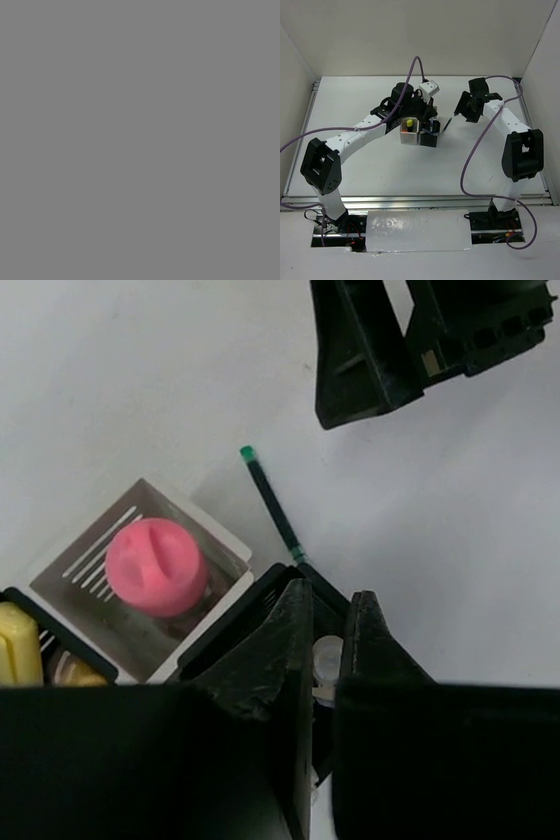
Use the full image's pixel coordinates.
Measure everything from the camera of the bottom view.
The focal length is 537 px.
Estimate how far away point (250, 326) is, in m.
0.429
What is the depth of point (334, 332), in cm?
22.9
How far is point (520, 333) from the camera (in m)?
0.220
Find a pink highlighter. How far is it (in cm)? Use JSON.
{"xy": [155, 565], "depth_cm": 23.2}
